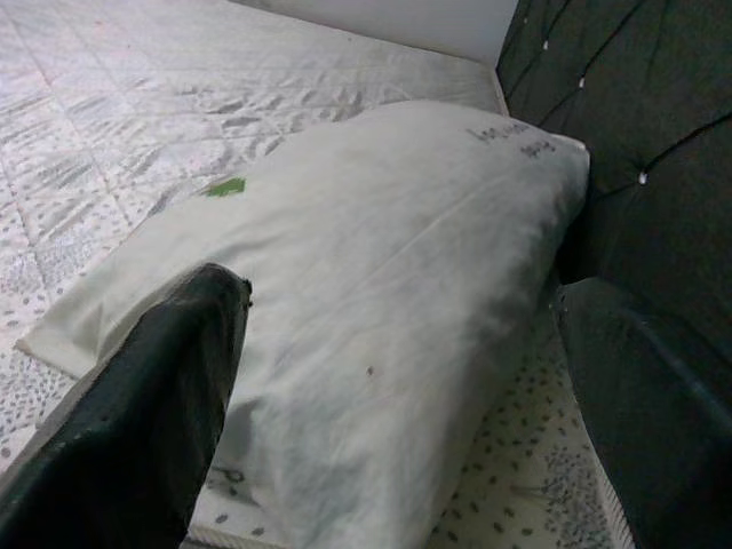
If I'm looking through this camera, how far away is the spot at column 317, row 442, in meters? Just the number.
0.250
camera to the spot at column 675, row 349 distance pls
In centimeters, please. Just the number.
6.8
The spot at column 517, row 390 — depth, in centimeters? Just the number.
44.3
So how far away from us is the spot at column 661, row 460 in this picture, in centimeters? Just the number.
6.9
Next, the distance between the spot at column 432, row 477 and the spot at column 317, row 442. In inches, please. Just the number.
2.5
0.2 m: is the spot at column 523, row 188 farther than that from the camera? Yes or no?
Yes
